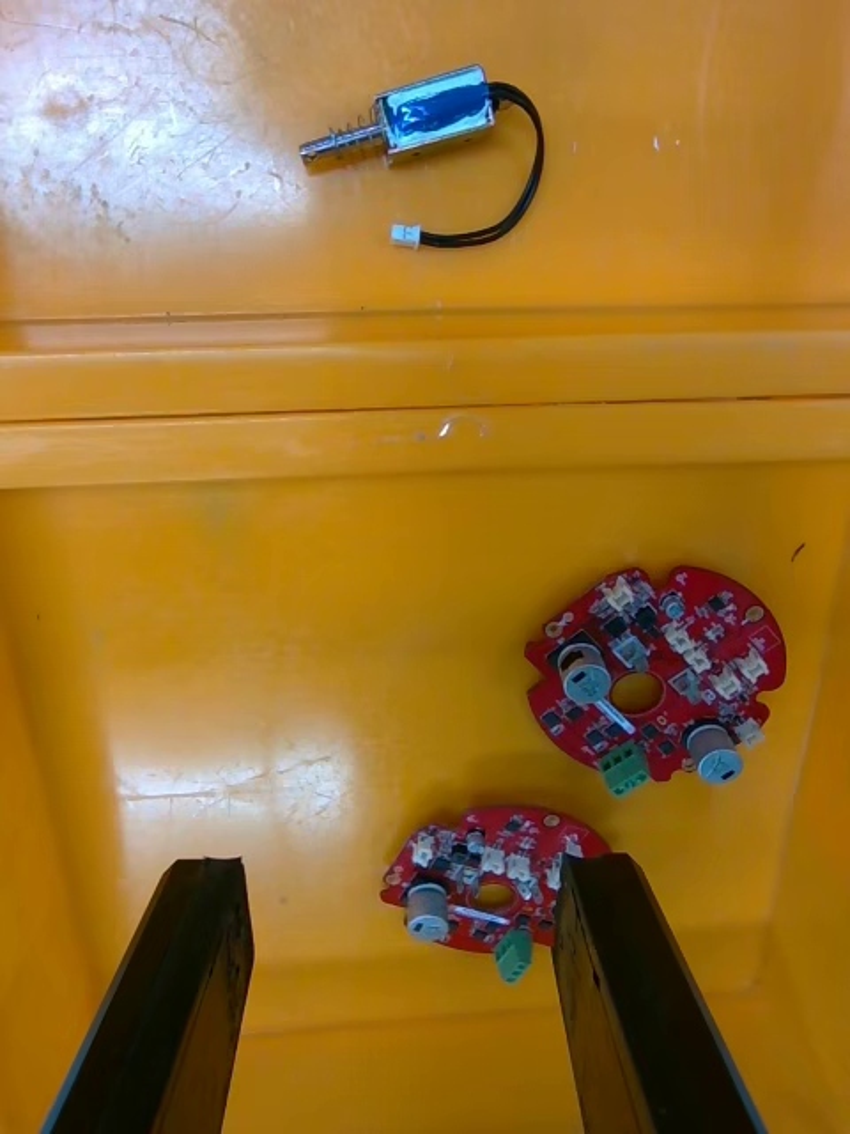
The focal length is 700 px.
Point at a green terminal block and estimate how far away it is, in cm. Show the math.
Location: (624, 769)
Endpoints: (604, 779), (645, 759)
Size in pixels = sqrt((645 - 604)**2 + (779 - 759)**2) = 46 px
Real size ~ 1.8 cm
Depth = focal length * real size / size in pixels = 700 * 1.8 / 46 = 27.4 cm
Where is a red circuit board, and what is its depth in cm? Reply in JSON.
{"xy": [535, 847], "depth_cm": 26.8}
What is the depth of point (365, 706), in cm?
25.9
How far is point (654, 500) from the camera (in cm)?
23.9
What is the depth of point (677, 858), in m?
0.294
